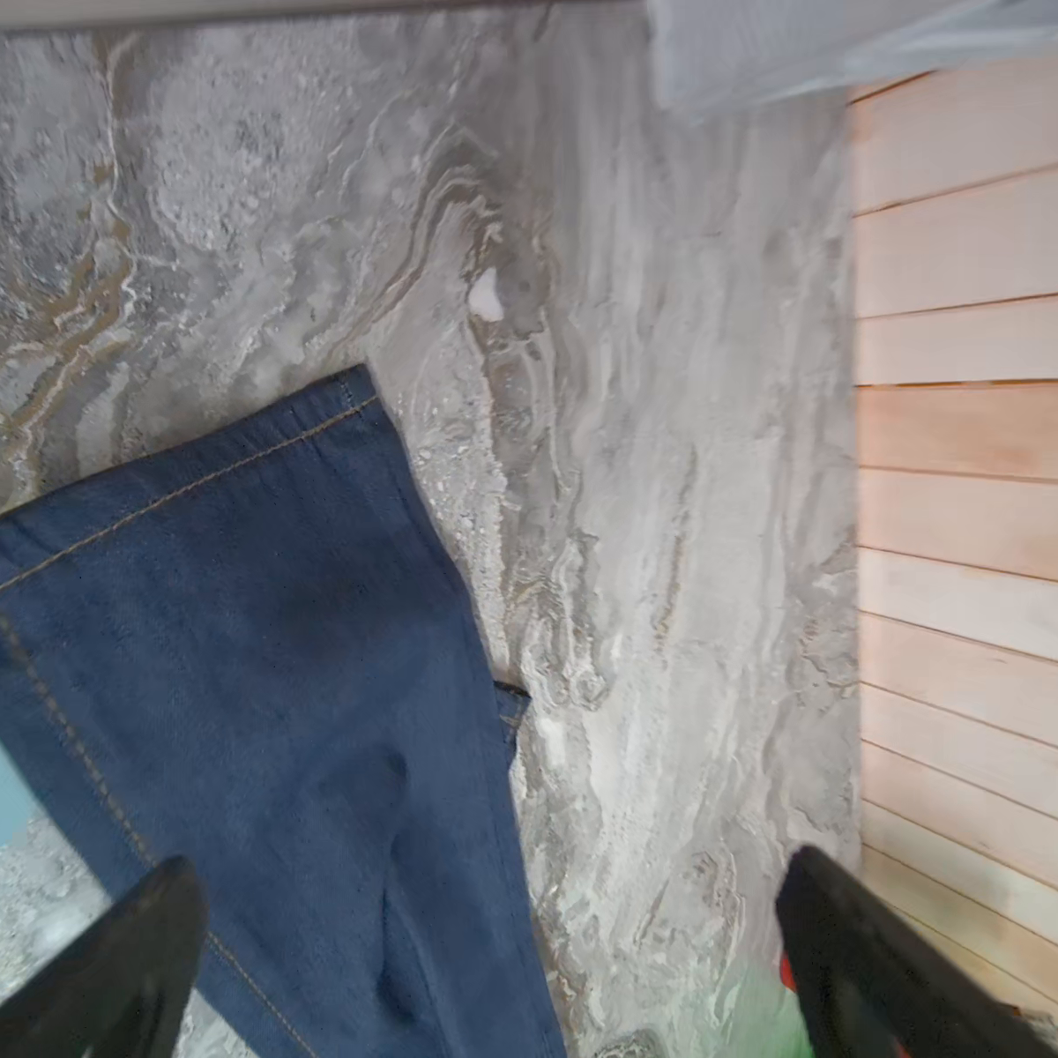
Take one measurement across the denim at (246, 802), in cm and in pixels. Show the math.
Actual span ≈ 17.3 cm
Edges: (98, 875), (493, 682)
Span in pixels = sqrt((493 - 98)^2 + (875 - 682)^2) = 440 px
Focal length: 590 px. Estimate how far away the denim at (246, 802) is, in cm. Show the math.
Distance = focal length * actual span / span in pixels = 590 * 17.3 / 440 = 23.2 cm
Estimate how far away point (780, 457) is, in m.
0.418
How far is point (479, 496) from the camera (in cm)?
29.1
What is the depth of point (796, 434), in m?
0.425
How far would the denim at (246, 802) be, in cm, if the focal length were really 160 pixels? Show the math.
Distance = focal length * actual span / span in pixels = 160 * 17.3 / 440 = 6.3 cm
